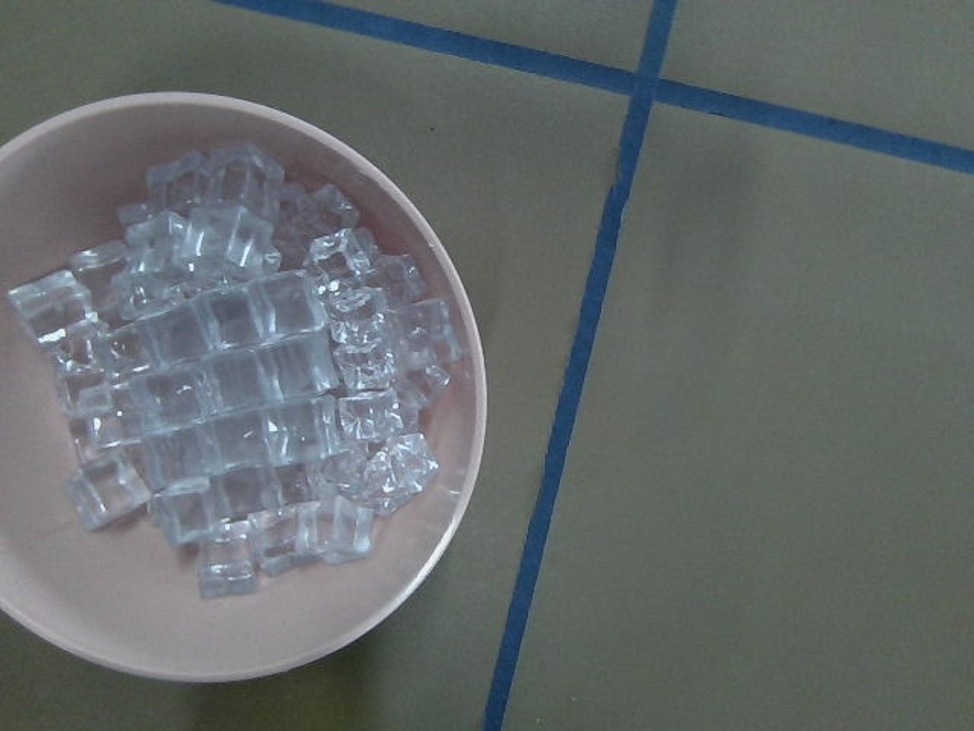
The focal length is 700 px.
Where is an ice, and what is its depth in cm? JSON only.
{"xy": [107, 491], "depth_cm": 29.5}
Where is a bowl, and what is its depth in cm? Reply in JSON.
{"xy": [110, 594], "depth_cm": 28.1}
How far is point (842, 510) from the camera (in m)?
0.345
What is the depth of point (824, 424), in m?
0.339
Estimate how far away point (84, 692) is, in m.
0.354
